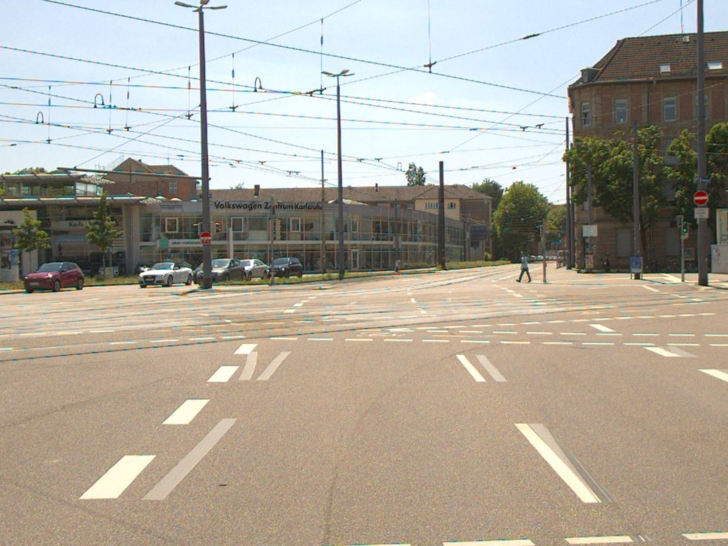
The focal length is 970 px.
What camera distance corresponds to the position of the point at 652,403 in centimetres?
1044

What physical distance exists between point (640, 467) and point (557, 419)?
84.3 inches

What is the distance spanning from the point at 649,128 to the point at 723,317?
187ft

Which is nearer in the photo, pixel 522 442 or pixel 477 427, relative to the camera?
pixel 522 442

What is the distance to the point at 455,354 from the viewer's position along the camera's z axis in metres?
15.2

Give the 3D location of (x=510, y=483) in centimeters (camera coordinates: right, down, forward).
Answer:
(102, 139, 676)

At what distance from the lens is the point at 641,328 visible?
19.3 m

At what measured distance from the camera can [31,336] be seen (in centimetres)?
1886

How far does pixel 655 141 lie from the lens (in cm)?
7588

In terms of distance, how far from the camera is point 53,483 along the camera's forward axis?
6742 mm

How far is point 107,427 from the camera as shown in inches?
356

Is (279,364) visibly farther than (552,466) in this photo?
Yes

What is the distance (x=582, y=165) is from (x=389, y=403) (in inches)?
2614

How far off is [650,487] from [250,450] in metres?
3.15

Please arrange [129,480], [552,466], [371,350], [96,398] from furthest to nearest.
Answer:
[371,350] → [96,398] → [552,466] → [129,480]

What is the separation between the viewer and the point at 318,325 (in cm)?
2020

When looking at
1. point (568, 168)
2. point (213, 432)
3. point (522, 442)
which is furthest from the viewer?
point (568, 168)

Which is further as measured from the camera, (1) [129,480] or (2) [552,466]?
(2) [552,466]

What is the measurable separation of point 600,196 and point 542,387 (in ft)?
223

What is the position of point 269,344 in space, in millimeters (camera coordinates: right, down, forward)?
(-1590, 1139, 16260)

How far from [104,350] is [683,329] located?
437 inches

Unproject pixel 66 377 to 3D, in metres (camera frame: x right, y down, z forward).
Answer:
(-3.80, 1.28, 12.42)

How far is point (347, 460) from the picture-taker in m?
7.63
